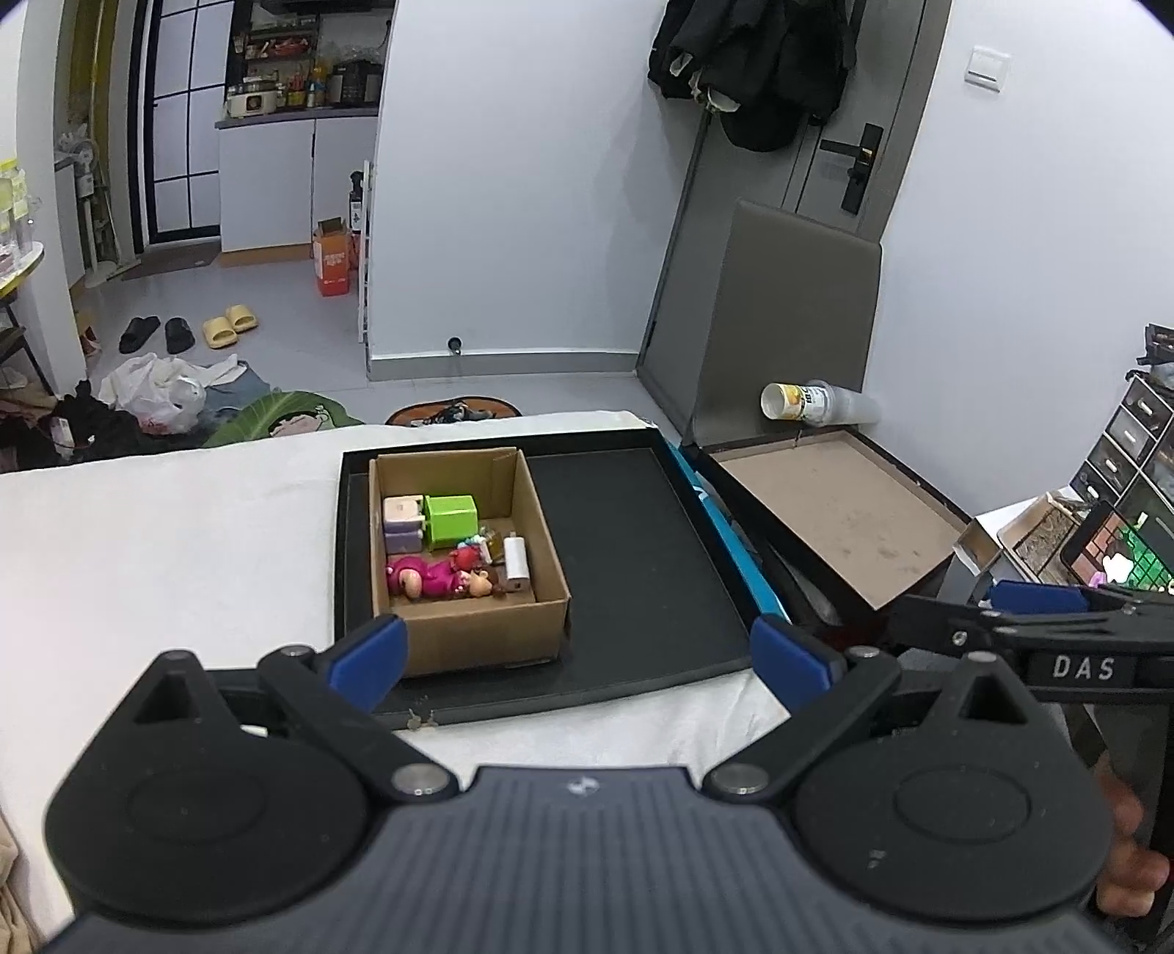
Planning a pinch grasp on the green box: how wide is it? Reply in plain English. 5.4 centimetres, roughly.
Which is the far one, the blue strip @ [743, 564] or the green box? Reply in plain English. The blue strip lies farther out.
